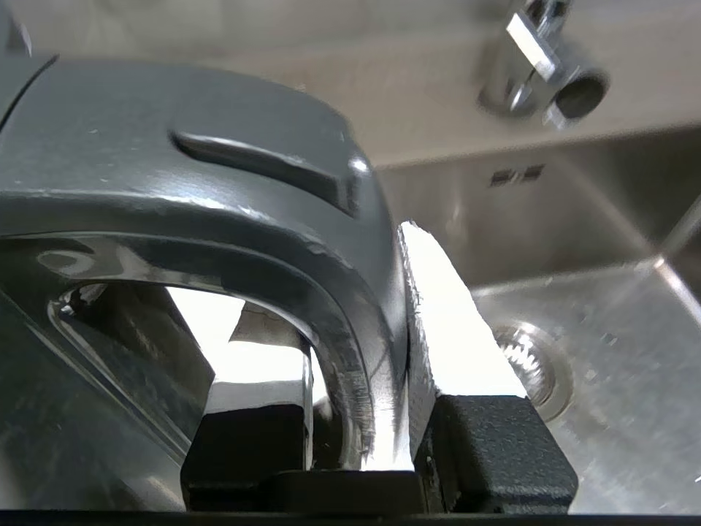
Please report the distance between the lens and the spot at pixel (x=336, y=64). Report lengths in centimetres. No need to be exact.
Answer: approx. 44 cm
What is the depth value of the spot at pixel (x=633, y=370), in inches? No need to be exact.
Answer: approx. 22 in
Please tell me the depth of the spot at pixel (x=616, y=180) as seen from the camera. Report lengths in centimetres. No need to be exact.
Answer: approx. 50 cm
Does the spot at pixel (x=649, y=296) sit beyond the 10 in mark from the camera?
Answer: yep
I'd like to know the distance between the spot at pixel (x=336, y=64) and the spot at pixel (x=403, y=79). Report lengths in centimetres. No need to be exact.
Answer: approx. 6 cm
